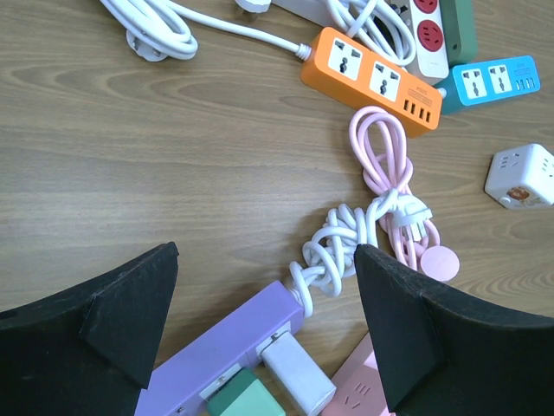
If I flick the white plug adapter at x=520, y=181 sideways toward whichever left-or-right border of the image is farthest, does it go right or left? Left
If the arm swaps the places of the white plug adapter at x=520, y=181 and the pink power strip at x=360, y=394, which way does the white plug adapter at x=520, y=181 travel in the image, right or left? Left
